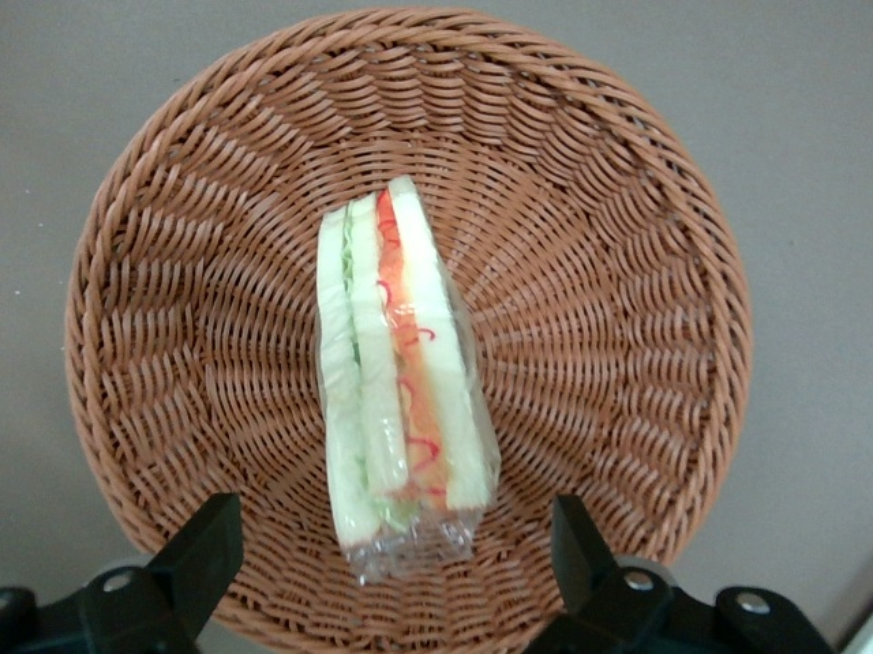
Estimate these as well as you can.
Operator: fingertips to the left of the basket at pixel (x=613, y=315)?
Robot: yes
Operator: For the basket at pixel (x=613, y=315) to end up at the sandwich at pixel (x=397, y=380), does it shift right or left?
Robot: left
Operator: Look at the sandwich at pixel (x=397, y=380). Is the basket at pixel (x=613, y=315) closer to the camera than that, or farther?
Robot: farther
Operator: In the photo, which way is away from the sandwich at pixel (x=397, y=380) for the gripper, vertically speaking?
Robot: down
